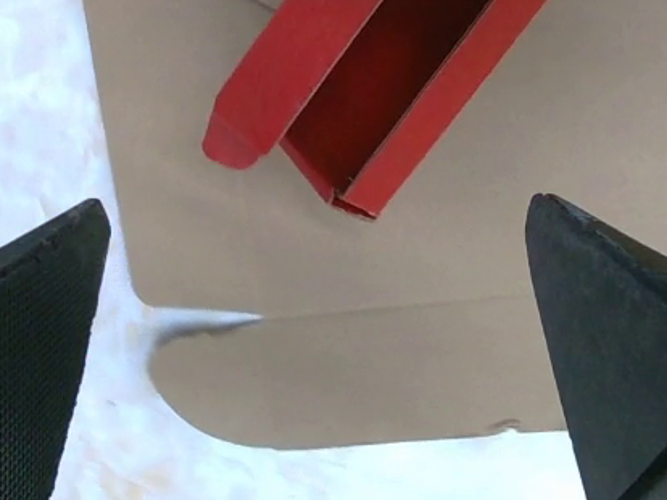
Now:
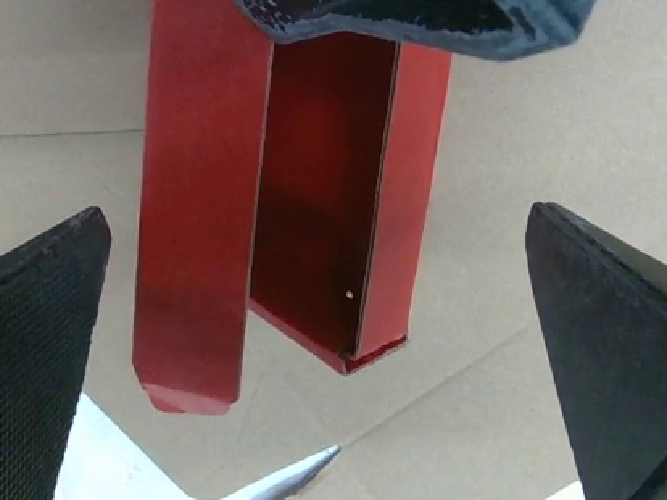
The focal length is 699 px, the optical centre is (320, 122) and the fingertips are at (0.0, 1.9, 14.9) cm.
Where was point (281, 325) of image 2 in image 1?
[294, 154]
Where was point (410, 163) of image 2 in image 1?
[458, 79]
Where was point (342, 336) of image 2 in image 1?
[341, 175]
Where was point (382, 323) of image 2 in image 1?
[368, 192]
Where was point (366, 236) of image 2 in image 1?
[396, 128]
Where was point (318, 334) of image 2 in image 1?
[321, 166]
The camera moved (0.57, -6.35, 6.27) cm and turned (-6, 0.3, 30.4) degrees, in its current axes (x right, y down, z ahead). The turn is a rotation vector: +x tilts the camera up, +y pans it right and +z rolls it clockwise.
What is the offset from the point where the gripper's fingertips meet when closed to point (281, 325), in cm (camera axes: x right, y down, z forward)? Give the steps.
Same point in image 1: (294, 154)
Lens distortion: small
Without the rotation = (294, 154) rotated by (6, -0.3, -30.4) degrees = (291, 94)
Parallax in y = 94 - 325 = -231 px
Pixels from centre = 94 - 122 = -28 px
Depth = (focal length * move down - pixels from centre * move ahead) / parallax = (699 * (-6.35) - (-28) * 6.27) / (-231) = (-4438.65 - (-175.56)) / (-231) = -4263.09 / (-231) = 18.5 cm
Right of the camera = (x - centre x) * depth / focal length = (281 - 320) * 18.5 / 699 = -1.0 cm
Down from the camera = (y - centre y) * depth / focal length = (325 - 122) * 18.5 / 699 = 5.4 cm
Offset = (right, down, depth) - fingertips = (-1.0, 5.4, 18.5) - (0.0, 1.9, 14.9) = (-1.0, 3.5, 3.6) cm
Would the fingertips close on that exact spot? no
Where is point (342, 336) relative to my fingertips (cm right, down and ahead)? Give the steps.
Same point in image 1: (341, 175)
Lens distortion: small
Without the rotation = (341, 175) rotated by (6, -0.3, -30.4) degrees = (342, 88)
Parallax in y = 88 - 336 = -248 px
Pixels from centre = 88 - 122 = -34 px
Depth = (focal length * move down - pixels from centre * move ahead) / parallax = (699 * (-6.35) - (-34) * 6.27) / (-248) = (-4438.65 - (-213.18)) / (-248) = -4225.47 / (-248) = 17.0 cm
Right of the camera = (x - centre x) * depth / focal length = (342 - 320) * 17.0 / 699 = 0.5 cm
Down from the camera = (y - centre y) * depth / focal length = (336 - 122) * 17.0 / 699 = 5.2 cm
Offset = (right, down, depth) - fingertips = (0.5, 5.2, 17.0) - (0.0, 1.9, 14.9) = (0.5, 3.3, 2.1) cm
Would the fingertips close on that exact spot? no
